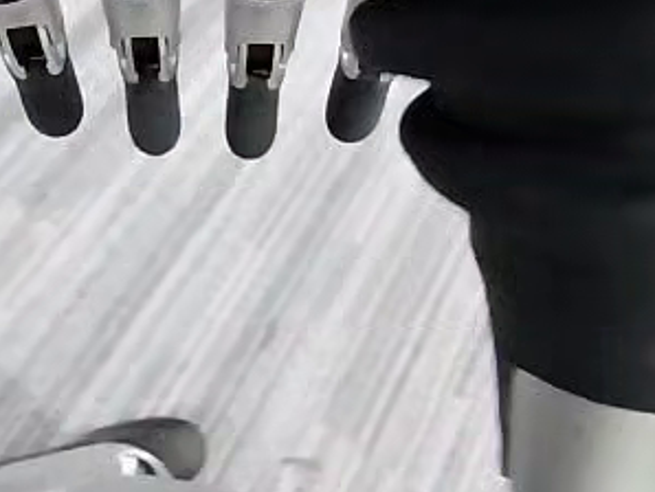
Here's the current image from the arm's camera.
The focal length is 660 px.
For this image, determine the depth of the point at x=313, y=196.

0.632 metres

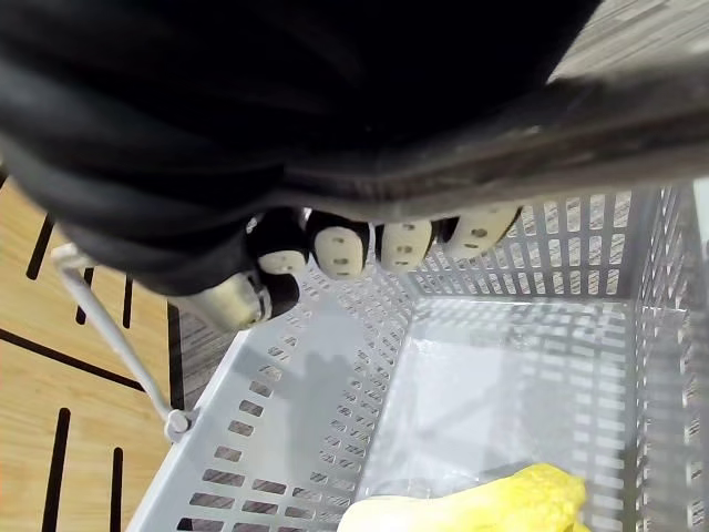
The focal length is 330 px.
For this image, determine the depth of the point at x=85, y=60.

0.039 metres

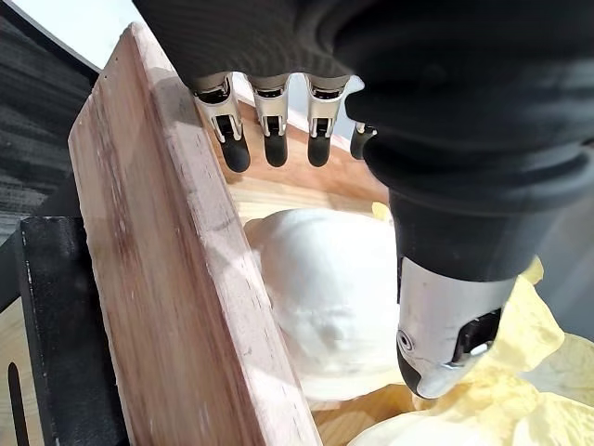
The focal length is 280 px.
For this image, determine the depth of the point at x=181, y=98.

0.109 metres

